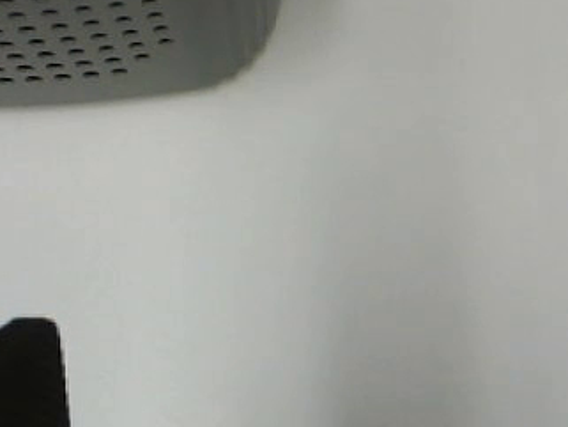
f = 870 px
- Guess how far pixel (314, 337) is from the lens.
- That's 344 mm.
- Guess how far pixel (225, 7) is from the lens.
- That's 307 mm.
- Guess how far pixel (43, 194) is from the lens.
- That's 365 mm.
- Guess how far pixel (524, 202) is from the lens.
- That's 354 mm.
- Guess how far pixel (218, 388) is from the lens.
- That's 341 mm.
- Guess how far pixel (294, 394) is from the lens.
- That's 339 mm.
